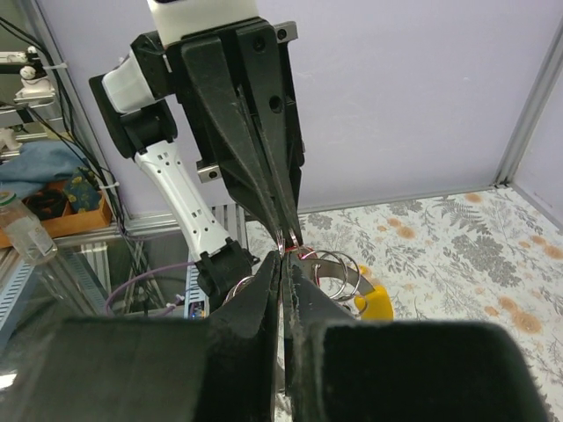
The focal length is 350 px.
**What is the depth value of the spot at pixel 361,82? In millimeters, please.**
736 millimetres

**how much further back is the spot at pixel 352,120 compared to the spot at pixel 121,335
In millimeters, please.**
756 millimetres

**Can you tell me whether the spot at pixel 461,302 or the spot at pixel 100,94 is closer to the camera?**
the spot at pixel 100,94

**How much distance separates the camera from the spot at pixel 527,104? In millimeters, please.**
822 millimetres

